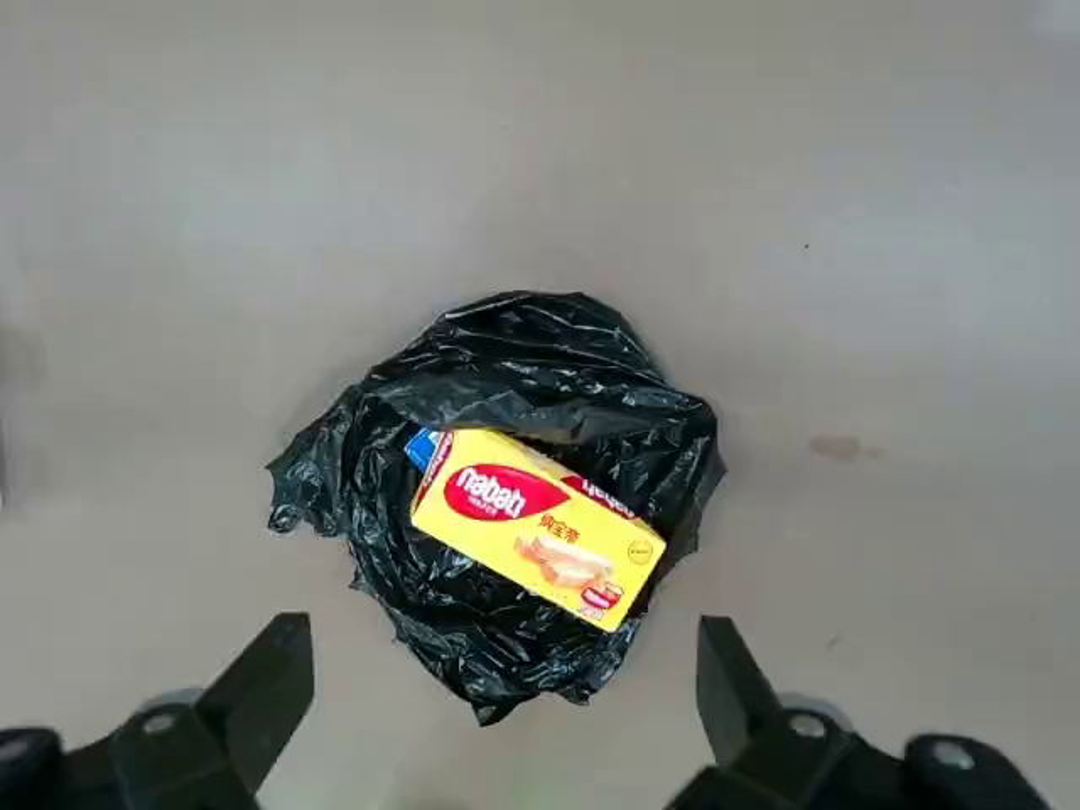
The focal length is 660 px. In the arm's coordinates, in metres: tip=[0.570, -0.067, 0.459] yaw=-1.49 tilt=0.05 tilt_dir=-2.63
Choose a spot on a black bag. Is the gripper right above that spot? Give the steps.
Black bag: pixel (549, 370)
Where the gripper would land: (530, 406)
Error right in the image ≈ 0.015 m
Error up in the image ≈ 0.018 m
Image right, in the arm's axes = (cos(yaw), sin(yaw)) = (cos(-1.49), sin(-1.49)) = (0.081, -0.997)
Image up, in the arm's axes = (-sin(yaw), cos(yaw)) = (0.997, 0.081)
Move = error right × image right + error up × image up = 0.015 × (0.081, -0.997) + 0.018 × (0.997, 0.081) = (0.019, -0.013) m
New position = tip + move = (0.570, -0.067) + (0.019, -0.013) = (0.589, -0.080) m
Length of the move = √(0.019² + (-0.013)²) = 0.023 m
Lined up (within 0.02 m)? 0.023 ≥ 0.02, so no
